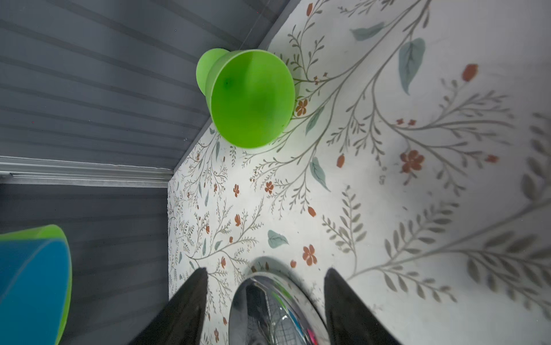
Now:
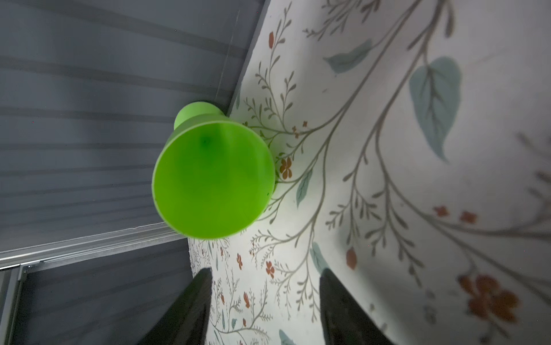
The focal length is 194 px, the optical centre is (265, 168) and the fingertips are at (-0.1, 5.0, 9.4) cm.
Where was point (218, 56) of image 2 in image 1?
[254, 12]
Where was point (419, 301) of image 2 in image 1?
[378, 174]
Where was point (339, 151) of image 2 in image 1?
[347, 93]
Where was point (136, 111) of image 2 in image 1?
[166, 39]
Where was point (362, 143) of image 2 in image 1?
[364, 86]
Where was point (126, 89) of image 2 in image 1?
[166, 14]
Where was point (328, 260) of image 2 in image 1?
[323, 167]
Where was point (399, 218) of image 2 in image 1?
[376, 129]
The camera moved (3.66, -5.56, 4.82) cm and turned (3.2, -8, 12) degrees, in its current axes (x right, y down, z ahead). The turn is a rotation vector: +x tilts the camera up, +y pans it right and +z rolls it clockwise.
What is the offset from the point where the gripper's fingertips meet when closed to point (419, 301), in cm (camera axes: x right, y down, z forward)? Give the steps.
Same point in image 1: (378, 174)
Lens distortion: small
With the camera's turn undone = (378, 174) rotated by (-3.2, 8, -12) degrees = (417, 157)
Disparity in y = 157 - 301 = -144 px
Pixels from centre = 157 - 168 = -11 px
Depth = (focal length · move down - pixels from centre · move ahead) / disparity = (194 · (-5.56) - (-11) · 4.82) / (-144) = (-1078.64 - (-53.02)) / (-144) = -1025.62 / (-144) = 7.1 cm
Right of the camera ≈ 5.7 cm
Down from the camera ≈ 4.6 cm
Offset = (right, down, depth) - fingertips = (5.7, 4.6, 7.1) - (-0.1, 5.0, 9.4) = (5.8, -0.4, -2.3) cm
Is that point where the fingertips would close? no
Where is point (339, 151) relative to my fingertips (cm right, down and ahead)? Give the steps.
Same point in image 1: (347, 93)
Lens distortion: small
With the camera's turn undone = (347, 93) rotated by (-3.2, 8, -12) degrees = (361, 82)
Disparity in y = 82 - 151 = -69 px
Pixels from centre = 82 - 168 = -86 px
Depth = (focal length · move down - pixels from centre · move ahead) / disparity = (194 · (-5.56) - (-86) · 4.82) / (-69) = (-1078.64 - (-414.52)) / (-69) = -664.12 / (-69) = 9.6 cm
Right of the camera = (x - centre x) · depth / focal length = (339 - 265) · 9.6 / 194 = 3.7 cm
Down from the camera = (y - centre y) · depth / focal length = (151 - 168) · 9.6 / 194 = -0.8 cm
Offset = (right, down, depth) - fingertips = (3.7, -0.8, 9.6) - (-0.1, 5.0, 9.4) = (3.8, -5.8, 0.2) cm
Is that point where the fingertips would close? no
